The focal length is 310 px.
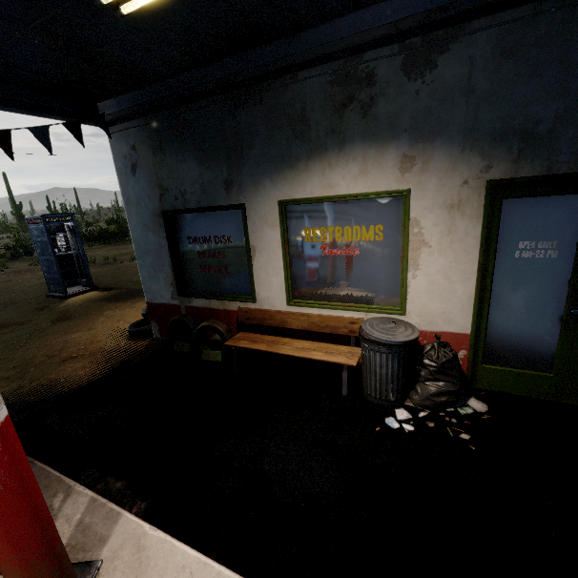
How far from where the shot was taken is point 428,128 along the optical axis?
337cm

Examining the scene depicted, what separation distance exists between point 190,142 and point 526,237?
15.1 feet

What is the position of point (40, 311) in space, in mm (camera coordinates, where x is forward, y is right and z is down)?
(8847, -7352, 664)

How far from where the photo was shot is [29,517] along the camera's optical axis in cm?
164

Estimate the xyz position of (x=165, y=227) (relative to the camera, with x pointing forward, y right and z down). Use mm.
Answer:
(5387, -2196, -1089)

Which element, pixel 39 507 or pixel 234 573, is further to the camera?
pixel 234 573

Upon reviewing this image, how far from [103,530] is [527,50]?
5.49 meters

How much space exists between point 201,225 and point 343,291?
2.62 metres

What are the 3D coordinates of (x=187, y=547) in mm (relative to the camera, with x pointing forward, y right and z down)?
(2163, -739, 1879)

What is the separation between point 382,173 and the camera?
3684mm

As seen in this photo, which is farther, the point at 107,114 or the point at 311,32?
the point at 107,114

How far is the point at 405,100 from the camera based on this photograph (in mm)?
3386

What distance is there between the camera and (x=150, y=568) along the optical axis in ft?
6.72

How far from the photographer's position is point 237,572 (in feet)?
7.11

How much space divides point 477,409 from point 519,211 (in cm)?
227

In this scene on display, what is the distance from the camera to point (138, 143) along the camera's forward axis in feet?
16.8

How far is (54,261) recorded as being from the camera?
9.62 metres

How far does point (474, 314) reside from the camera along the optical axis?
12.1 ft

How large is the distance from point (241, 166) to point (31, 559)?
14.4 ft

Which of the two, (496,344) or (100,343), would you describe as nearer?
(496,344)

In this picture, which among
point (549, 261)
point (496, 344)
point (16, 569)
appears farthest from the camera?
point (496, 344)

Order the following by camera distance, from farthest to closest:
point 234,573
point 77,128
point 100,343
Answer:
point 100,343
point 77,128
point 234,573

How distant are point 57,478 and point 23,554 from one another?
1445 mm
